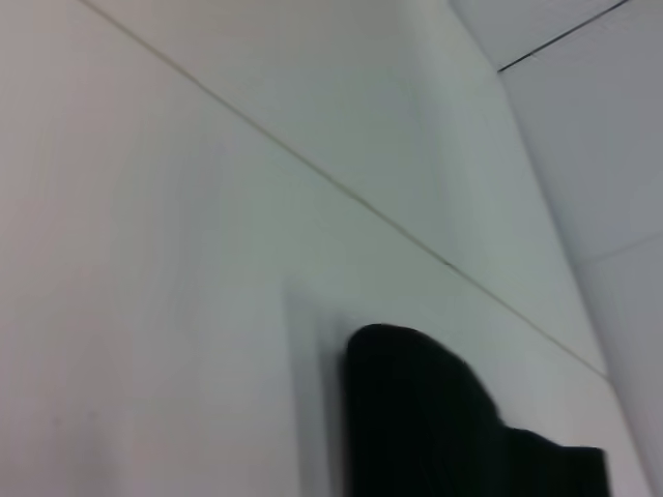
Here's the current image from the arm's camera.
The distance between the lens and the point at (329, 427) is 11.3 inches.
From the lens, the point at (380, 23) is about 24.1 inches away.
The Euclidean distance from the point at (34, 324) to the point at (218, 480) measures 3.2 inches.
Of the two, the point at (316, 150) and the point at (218, 480), the one nearest the camera is the point at (218, 480).
